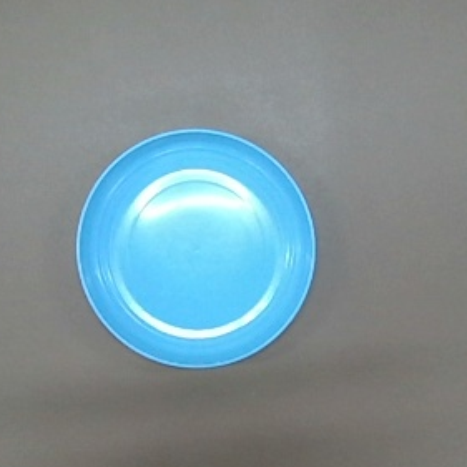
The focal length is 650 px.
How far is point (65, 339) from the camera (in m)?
0.564
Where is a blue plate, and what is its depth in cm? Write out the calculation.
Location: (198, 226)
Edges: (77, 248), (314, 248)
Apparent span = 314 - 77 = 237 px
Physical span ~ 19.7 cm
Depth = focal length * physical span / apparent span = 650 * 19.7 / 237 = 54.0 cm
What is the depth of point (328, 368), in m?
0.570
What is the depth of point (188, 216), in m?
0.547
